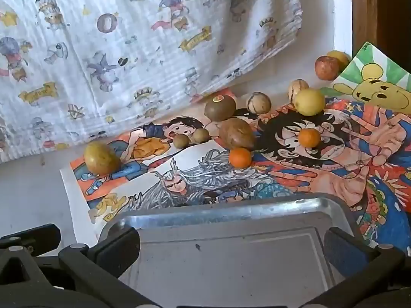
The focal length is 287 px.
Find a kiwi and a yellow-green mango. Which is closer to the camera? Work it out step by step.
Kiwi: at (220, 107), depth ≈ 54.7 cm
Yellow-green mango: at (101, 158), depth ≈ 44.5 cm
Comparison: 44.5 < 54.7
Answer: yellow-green mango
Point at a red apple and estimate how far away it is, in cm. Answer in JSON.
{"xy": [326, 66], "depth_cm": 65.6}
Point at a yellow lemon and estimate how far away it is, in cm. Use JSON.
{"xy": [310, 102], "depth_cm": 52.4}
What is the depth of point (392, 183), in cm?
36.1
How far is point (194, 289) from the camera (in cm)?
27.7
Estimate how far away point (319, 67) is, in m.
0.67
